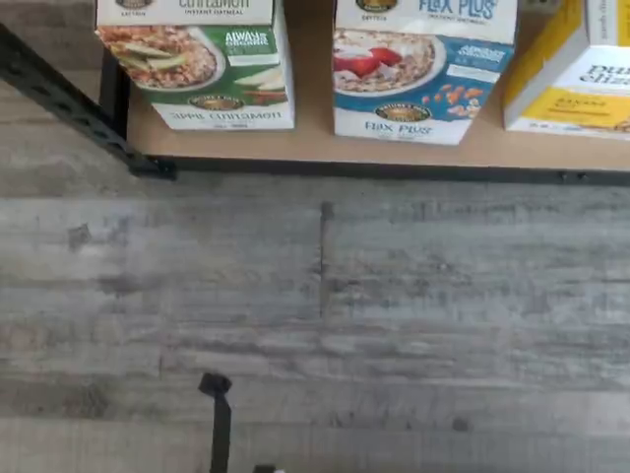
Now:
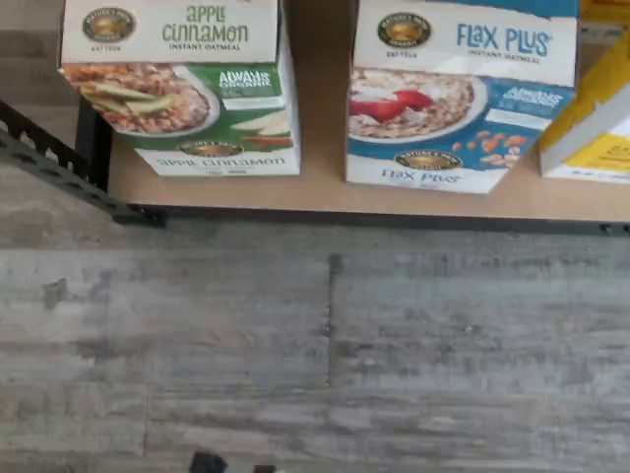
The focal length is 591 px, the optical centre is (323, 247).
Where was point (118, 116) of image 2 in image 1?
[139, 72]
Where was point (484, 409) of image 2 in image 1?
[455, 335]
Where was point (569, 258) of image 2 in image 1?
[532, 205]
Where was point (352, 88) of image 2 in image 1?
[335, 46]
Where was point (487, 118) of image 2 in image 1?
[448, 73]
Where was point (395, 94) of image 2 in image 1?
[370, 51]
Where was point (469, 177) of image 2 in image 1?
[439, 128]
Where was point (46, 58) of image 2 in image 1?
[68, 27]
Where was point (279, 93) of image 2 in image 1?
[274, 51]
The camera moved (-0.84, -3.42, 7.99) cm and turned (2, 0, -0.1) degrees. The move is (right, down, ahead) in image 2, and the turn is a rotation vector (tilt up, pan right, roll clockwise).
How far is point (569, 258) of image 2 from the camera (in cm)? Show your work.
Same point in image 1: (532, 205)
Lens distortion: small
Without the rotation = (532, 205) rotated by (-2, 0, 0.1) degrees = (532, 226)
Shift in x = 532 - 569 = -37 px
Pixels from centre = 532 - 323 = 209 px
Depth = (focal length * move right - pixels from centre * move ahead) / shift = (591 * (-0.84) - 209 * 7.99) / (-37) = (-496.44 - 1669.91) / (-37) = -2166.35 / (-37) = 58.5 cm
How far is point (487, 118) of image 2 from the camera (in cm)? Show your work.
Same point in image 1: (448, 73)
Lens distortion: small
Without the rotation = (448, 73) rotated by (-2, 0, 0.1) degrees = (447, 95)
Shift in x = 447 - 487 = -40 px
Pixels from centre = 447 - 323 = 124 px
Depth = (focal length * move right - pixels from centre * move ahead) / shift = (591 * (-0.84) - 124 * 7.99) / (-40) = (-496.44 - 990.76) / (-40) = -1487.2 / (-40) = 37.2 cm
